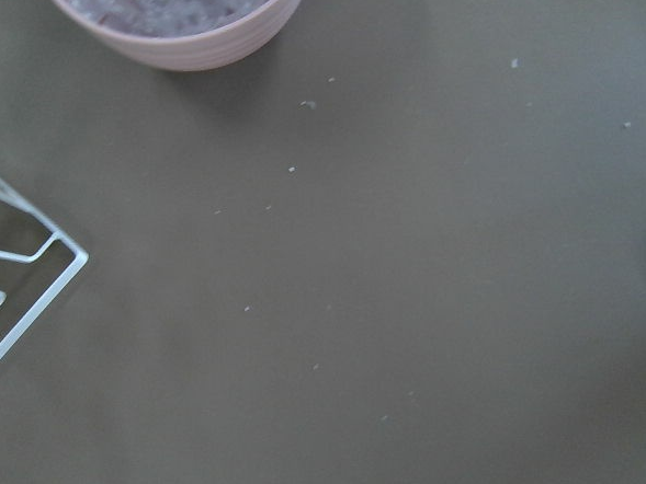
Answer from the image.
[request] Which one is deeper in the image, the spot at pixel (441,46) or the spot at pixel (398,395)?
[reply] spot at pixel (441,46)
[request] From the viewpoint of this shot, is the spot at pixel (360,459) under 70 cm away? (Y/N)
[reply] Y.
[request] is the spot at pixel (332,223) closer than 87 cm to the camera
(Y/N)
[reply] Y.
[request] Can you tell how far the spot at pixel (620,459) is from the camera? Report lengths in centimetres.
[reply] 35.0
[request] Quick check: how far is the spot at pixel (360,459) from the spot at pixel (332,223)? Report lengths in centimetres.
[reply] 17.0
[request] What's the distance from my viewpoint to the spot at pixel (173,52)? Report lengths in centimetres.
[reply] 32.9
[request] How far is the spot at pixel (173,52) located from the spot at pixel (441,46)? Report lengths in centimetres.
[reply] 21.5
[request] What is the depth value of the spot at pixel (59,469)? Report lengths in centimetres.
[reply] 35.2
